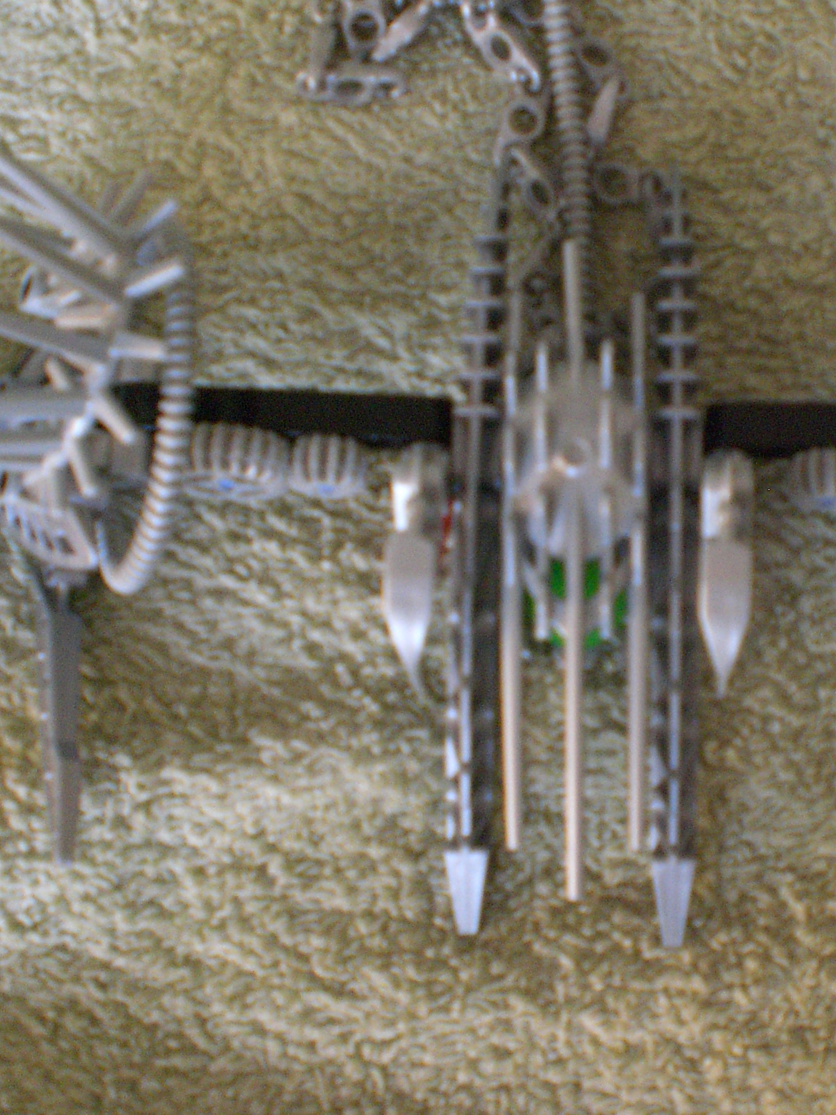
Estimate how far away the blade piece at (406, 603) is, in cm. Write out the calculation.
Endpoints: (426, 538), (414, 688)
Real size ≈ 2.9 cm
Size in pixels = √((426 − 414)² + (688 − 538)²) = 150 px
Focal length ≈ 1630 px
Depth = focal length × real size / size in pixels = 1630 × 2.9 / 150 = 31.5 cm
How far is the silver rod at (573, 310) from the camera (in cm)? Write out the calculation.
Endpoints: (572, 238), (575, 380)
Real size ≈ 2.5 cm
Size in pixels = √((575 − 572)² + (380 − 238)²) = 142 px
Depth = focal length × real size / size in pixels = 1630 × 2.5 / 142 = 28.7 cm
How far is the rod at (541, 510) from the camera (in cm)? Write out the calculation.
Endpoints: (539, 342), (539, 639)
Real size ≈ 5.5 cm
Size in pixels = 639 − 342 = 297 px
Depth = focal length × real size / size in pixels = 1630 × 5.5 / 297 = 30.2 cm
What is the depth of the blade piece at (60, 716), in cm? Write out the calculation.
Endpoints: (56, 585), (67, 863)
Real size ≈ 5.5 cm
Size in pixels = √((67 − 56)² + (863 − 585)²) = 278 px
Depth = focal length × real size / size in pixels = 1630 × 5.5 / 278 = 32.2 cm
